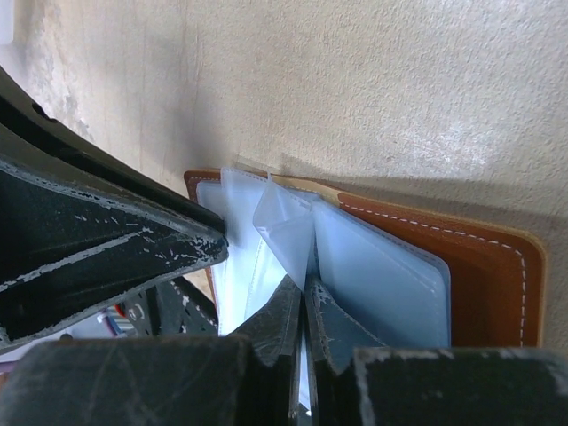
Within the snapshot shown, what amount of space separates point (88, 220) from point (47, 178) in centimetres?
2.1

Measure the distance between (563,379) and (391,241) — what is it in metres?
0.076

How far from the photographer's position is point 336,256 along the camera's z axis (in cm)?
12.3

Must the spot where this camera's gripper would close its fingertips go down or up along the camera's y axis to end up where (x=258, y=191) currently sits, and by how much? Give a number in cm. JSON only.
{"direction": "up", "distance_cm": 3.6}

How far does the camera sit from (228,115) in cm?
15.7

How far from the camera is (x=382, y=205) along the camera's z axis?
0.360 ft

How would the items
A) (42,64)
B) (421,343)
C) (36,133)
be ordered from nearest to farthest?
(421,343)
(36,133)
(42,64)

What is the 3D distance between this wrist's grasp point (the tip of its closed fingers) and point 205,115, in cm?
8.4

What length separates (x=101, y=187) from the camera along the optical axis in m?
0.132

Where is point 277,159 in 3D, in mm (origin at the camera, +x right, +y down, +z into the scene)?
(-2, -20, 144)

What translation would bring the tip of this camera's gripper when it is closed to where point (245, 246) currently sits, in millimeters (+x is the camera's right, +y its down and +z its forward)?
(-24, -15, 9)

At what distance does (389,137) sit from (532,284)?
52 mm

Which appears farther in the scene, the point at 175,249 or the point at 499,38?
the point at 175,249

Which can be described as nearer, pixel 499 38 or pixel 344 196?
pixel 499 38

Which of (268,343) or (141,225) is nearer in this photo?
(268,343)

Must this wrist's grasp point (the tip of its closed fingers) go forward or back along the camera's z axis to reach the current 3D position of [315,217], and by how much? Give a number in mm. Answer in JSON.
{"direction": "back", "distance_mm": 18}

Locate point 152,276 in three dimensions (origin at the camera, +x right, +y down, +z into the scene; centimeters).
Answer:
(-5.1, 2.5, 15.4)

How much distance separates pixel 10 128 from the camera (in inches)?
5.08

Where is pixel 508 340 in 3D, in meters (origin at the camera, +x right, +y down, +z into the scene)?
(0.056, 0.032, 0.091)

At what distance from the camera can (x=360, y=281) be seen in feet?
0.380

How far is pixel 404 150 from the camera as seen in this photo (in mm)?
104

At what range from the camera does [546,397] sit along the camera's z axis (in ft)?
0.095

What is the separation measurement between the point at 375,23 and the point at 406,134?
2.9 centimetres

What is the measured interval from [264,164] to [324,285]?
5.2cm

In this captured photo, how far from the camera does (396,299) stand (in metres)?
0.105

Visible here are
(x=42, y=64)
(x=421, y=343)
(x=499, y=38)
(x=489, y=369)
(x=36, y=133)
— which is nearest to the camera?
(x=489, y=369)

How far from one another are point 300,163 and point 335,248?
0.108ft
